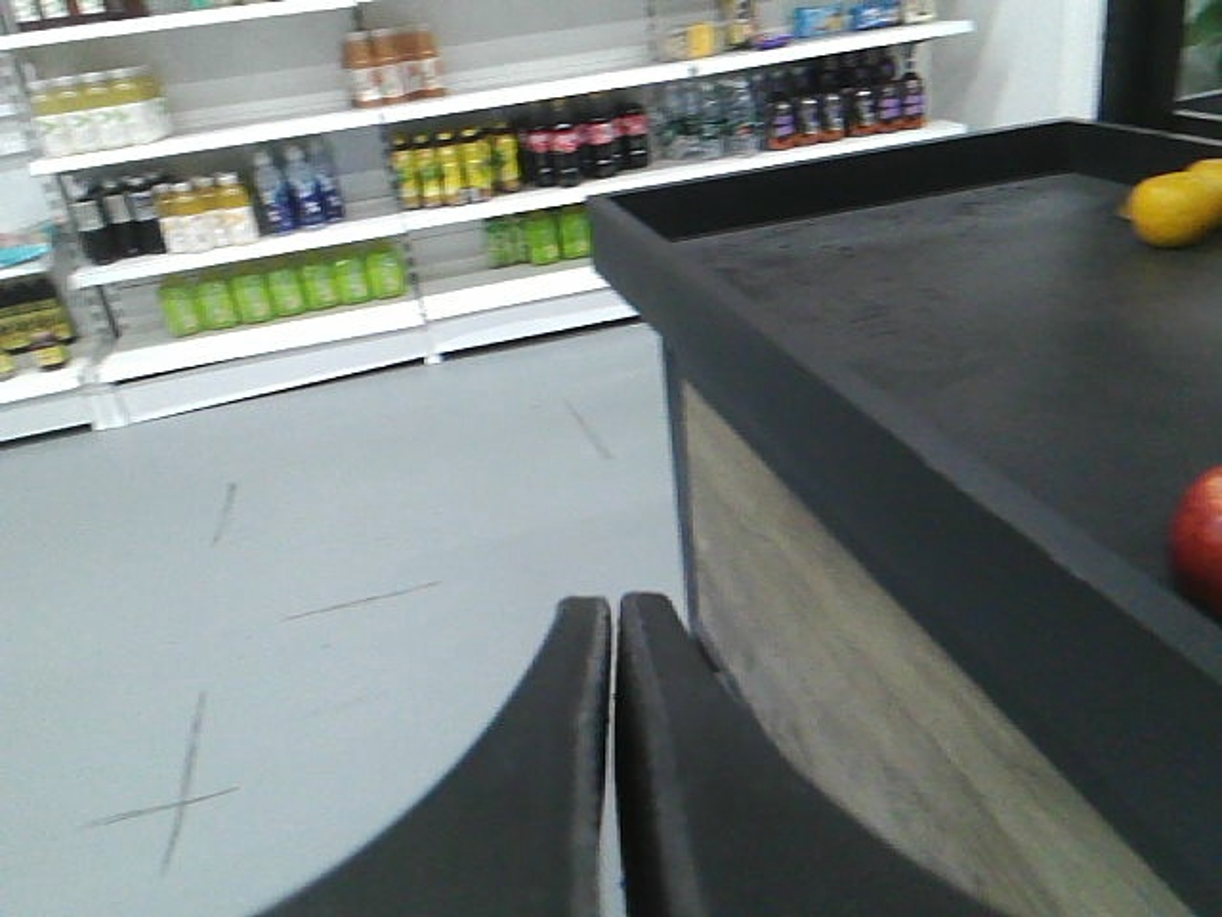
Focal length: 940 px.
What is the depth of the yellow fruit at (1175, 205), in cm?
101.7
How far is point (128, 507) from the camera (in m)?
2.275
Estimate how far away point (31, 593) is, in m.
1.978
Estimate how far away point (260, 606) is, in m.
1.831
